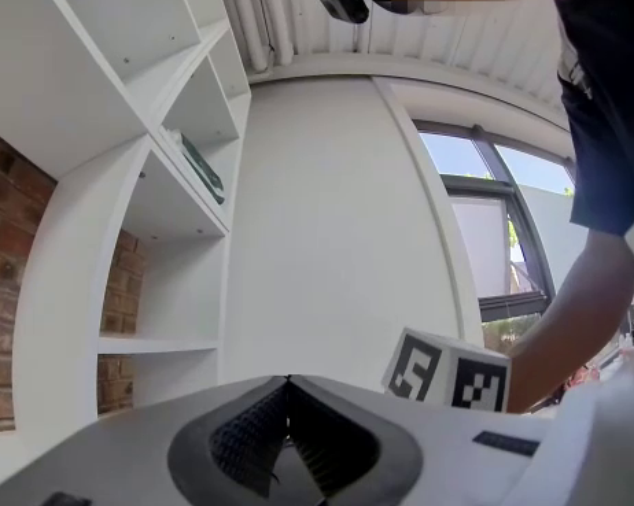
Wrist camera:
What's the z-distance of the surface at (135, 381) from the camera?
31.2 cm
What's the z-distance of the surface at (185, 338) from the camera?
35.9 cm
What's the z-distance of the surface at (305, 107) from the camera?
124.0 cm
